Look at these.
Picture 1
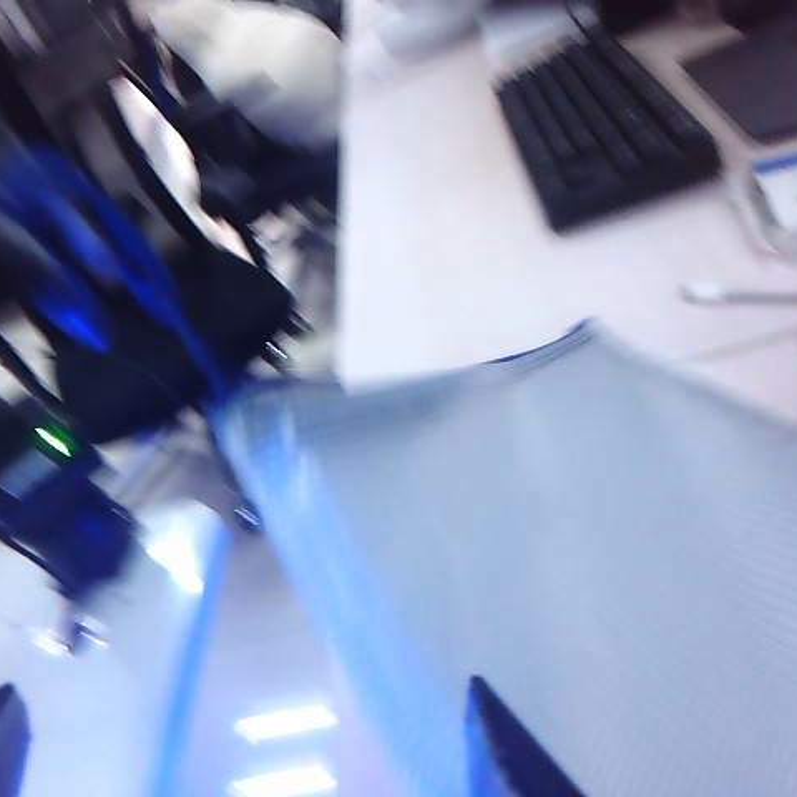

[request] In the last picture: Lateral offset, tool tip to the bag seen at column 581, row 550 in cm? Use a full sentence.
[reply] Measured sideways from the fingers, the position of the bag seen at column 581, row 550 is 14.0 centimetres to the right.
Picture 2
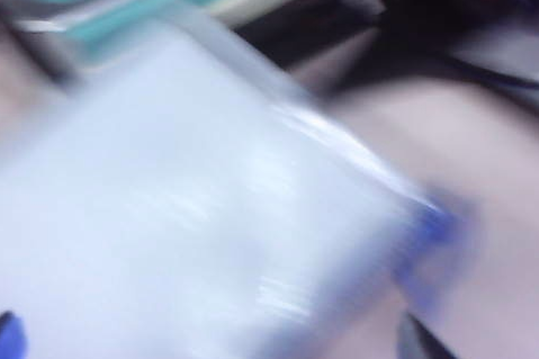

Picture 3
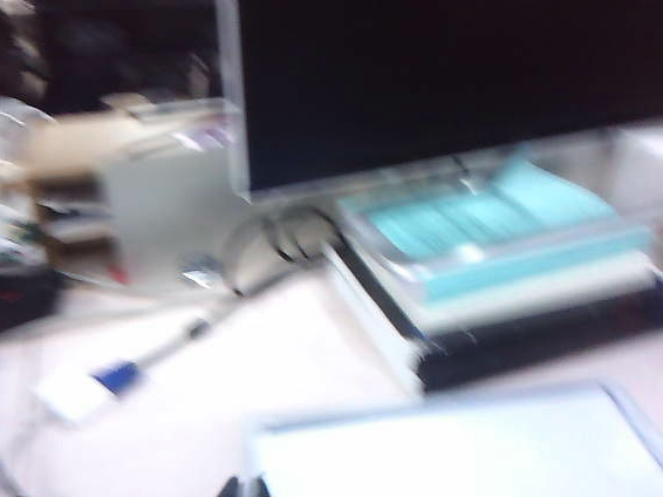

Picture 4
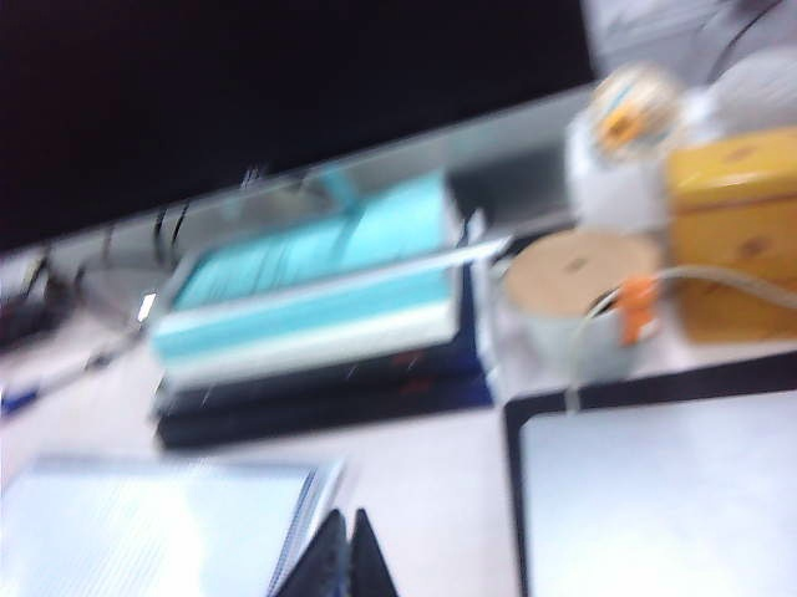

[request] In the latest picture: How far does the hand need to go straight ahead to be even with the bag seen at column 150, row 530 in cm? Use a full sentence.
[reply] The fingertips would come level with the bag seen at column 150, row 530 after a forward move of 20.4 centimetres.
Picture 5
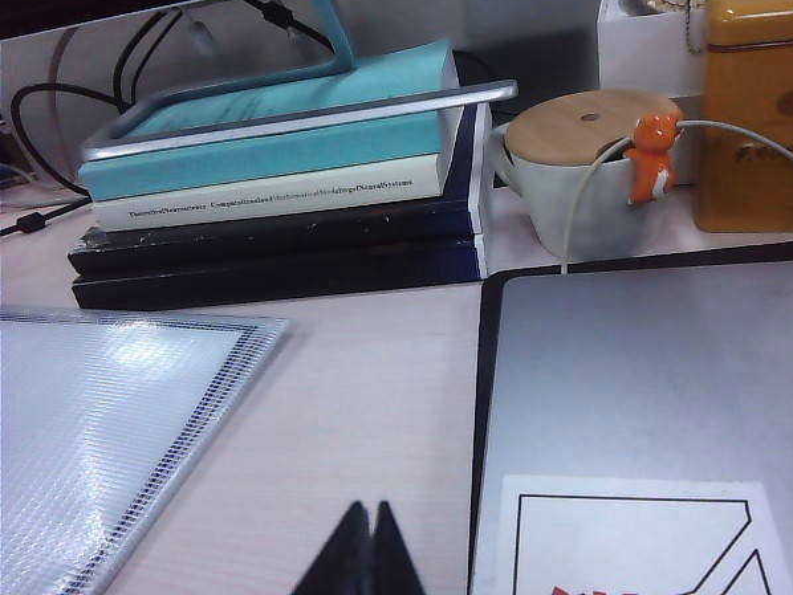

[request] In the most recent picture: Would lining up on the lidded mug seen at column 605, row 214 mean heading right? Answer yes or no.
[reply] Yes
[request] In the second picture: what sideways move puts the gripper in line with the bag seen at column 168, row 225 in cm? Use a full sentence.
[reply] The side offset from the fingertips to the bag seen at column 168, row 225 works out to 5.3 centimetres to the left.
